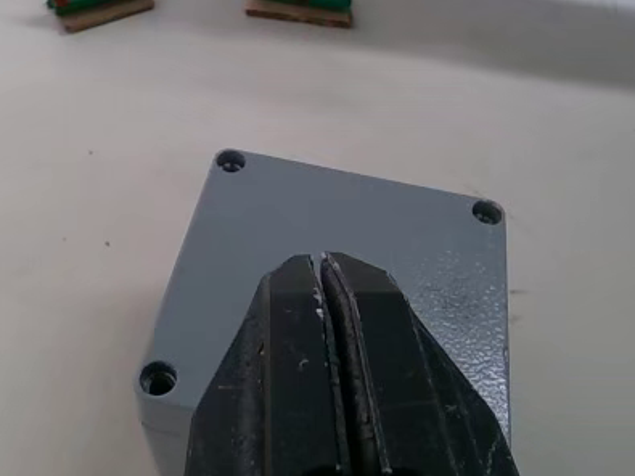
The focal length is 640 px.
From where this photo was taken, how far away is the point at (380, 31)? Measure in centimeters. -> ~30.1 cm
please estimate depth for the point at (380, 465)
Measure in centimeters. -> ~5.9 cm
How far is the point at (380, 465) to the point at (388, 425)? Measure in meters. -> ~0.004 m
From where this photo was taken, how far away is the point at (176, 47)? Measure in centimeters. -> ~27.4 cm
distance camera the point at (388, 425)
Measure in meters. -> ~0.062 m
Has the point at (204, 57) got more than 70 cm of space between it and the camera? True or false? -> false
